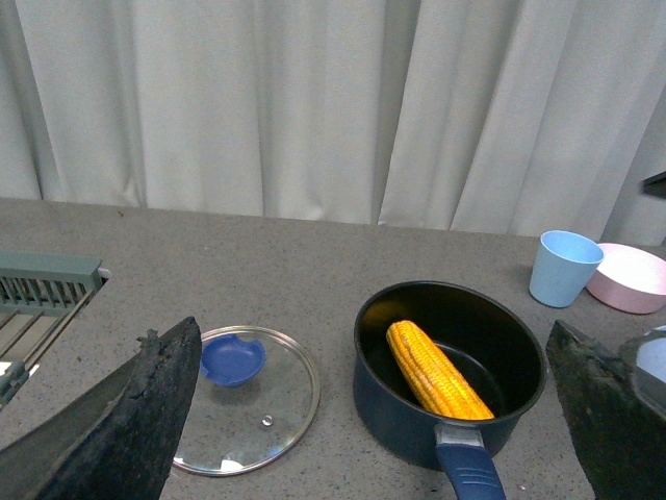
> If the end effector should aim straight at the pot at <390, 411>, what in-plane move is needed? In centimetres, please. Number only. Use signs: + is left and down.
(-3.7, +20.8)
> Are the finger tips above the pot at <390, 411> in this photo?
yes
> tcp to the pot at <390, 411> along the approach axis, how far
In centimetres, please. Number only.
14.8
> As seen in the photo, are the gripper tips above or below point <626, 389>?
above
